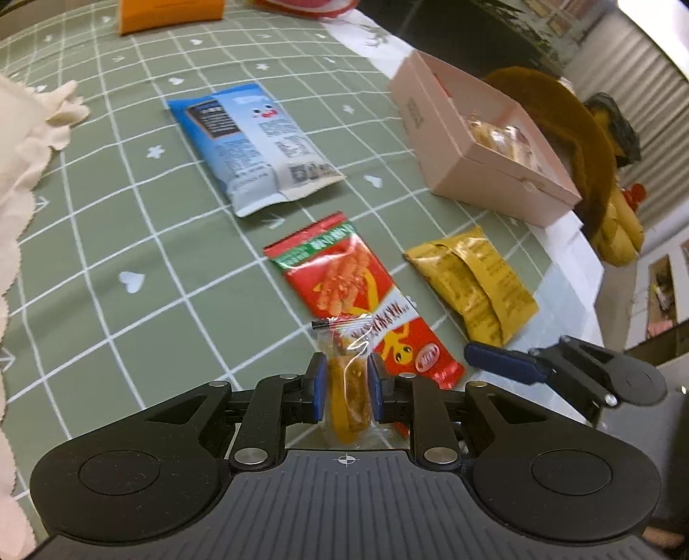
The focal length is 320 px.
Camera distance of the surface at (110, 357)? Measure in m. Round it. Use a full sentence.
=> The surface at (110, 357) appears at a camera distance of 0.13m.
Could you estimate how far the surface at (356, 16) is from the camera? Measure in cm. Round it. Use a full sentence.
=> The distance between the lens and the surface at (356, 16) is 47cm.
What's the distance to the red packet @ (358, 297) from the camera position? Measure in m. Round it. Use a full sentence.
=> Along the camera's viewing axis, the red packet @ (358, 297) is 0.19m out.
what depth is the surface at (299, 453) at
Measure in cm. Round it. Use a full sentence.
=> The surface at (299, 453) has a depth from the camera of 6cm.
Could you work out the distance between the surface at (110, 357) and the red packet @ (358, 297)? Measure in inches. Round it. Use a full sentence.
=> The vector from the surface at (110, 357) to the red packet @ (358, 297) has a length of 6in.
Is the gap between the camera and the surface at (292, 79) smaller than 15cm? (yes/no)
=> No
